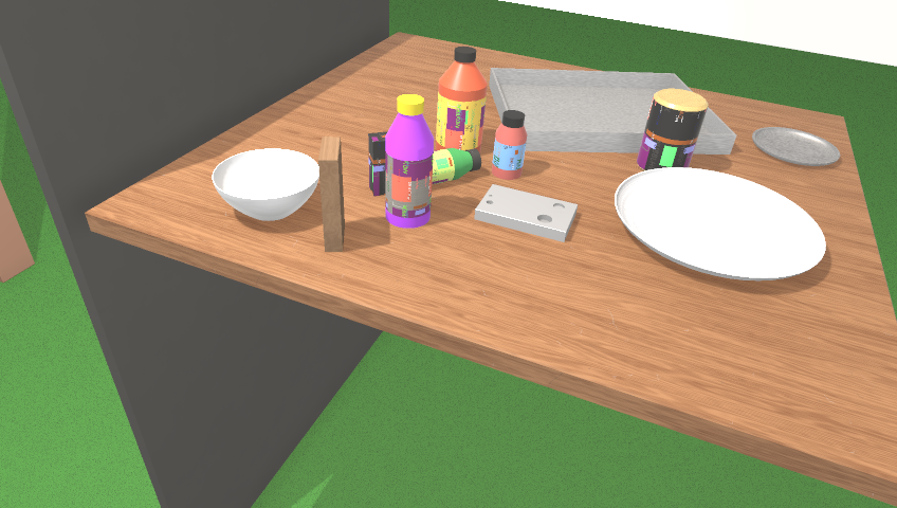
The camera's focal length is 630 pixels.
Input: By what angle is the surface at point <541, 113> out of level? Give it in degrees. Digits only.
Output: 0
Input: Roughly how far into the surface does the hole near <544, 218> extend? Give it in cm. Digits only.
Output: 0.8
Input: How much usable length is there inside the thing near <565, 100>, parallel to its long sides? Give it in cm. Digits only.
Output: 34.1
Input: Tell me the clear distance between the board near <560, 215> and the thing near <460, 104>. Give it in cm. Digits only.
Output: 10.1
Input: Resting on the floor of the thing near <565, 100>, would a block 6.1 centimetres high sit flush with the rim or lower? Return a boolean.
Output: False
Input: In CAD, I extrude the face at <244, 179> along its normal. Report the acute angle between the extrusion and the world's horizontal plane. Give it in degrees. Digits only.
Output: 37
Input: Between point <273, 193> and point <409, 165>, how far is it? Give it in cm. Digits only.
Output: 20.3
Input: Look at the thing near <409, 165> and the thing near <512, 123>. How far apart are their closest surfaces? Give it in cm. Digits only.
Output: 13.5
